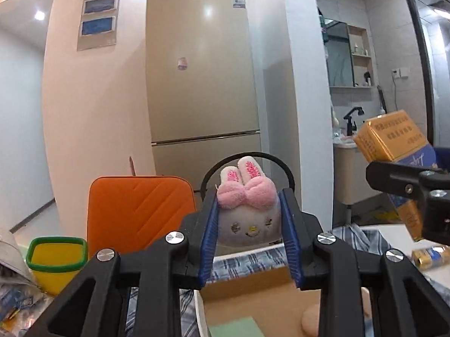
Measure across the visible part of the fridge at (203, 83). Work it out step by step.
Physical size ≈ 51.5 cm
Opposite edges: (146, 88), (254, 79)
Size in the image = √((254 − 146)² + (88 − 79)²) = 108 px
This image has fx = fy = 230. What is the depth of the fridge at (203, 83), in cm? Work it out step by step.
Distance from the camera = focal length × physical size / size in the image = 230 × 51.5 / 108 = 109.7 cm
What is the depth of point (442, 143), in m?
2.368
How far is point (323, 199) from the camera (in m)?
1.350
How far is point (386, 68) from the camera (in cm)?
187.5
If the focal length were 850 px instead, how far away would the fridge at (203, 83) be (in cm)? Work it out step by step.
Distance from the camera = focal length × physical size / size in the image = 850 × 51.5 / 108 = 405.3 cm
